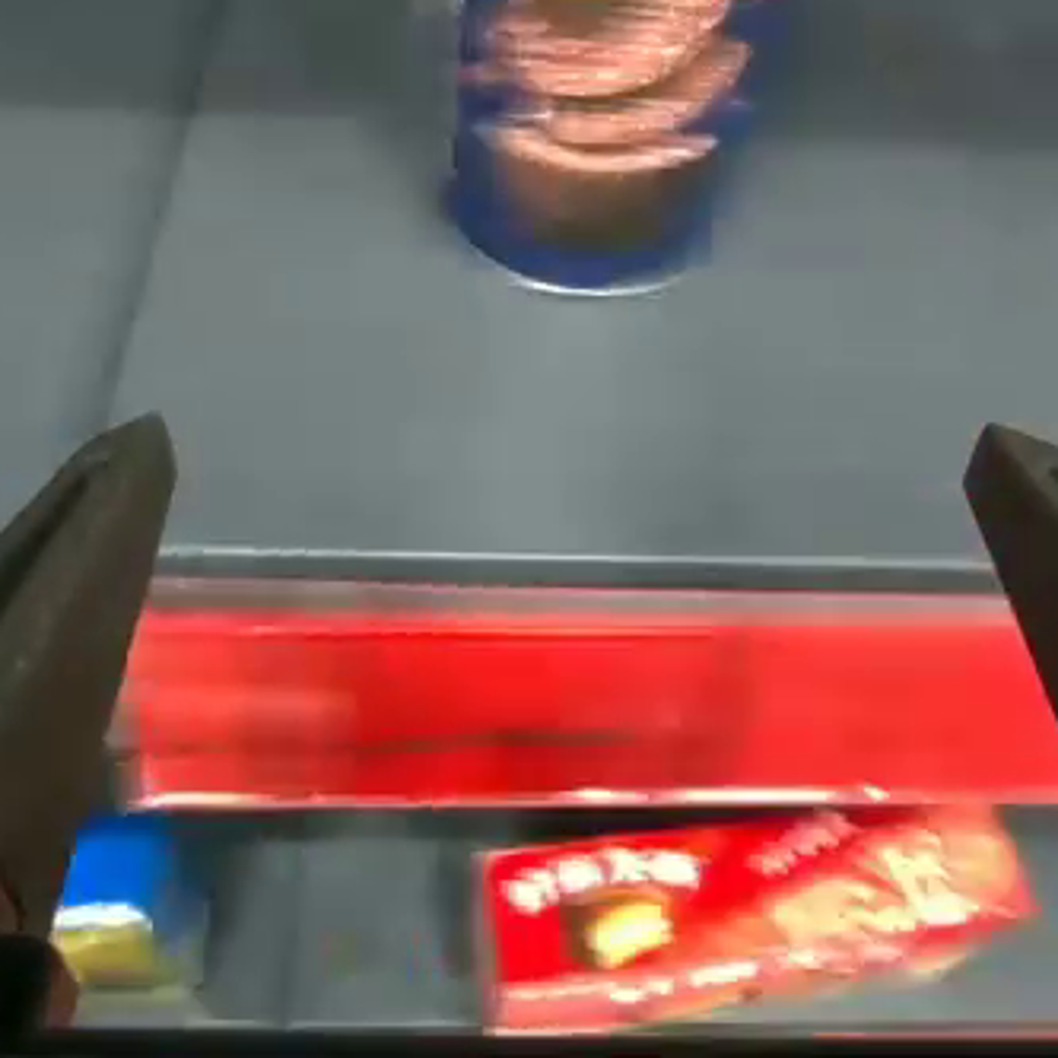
- Longest side of the red packet at (659, 926) — how long?
- 244 mm
- closest to cam between the red shelf-edge strip at (341, 710) and the red packet at (659, 926)?
- the red shelf-edge strip
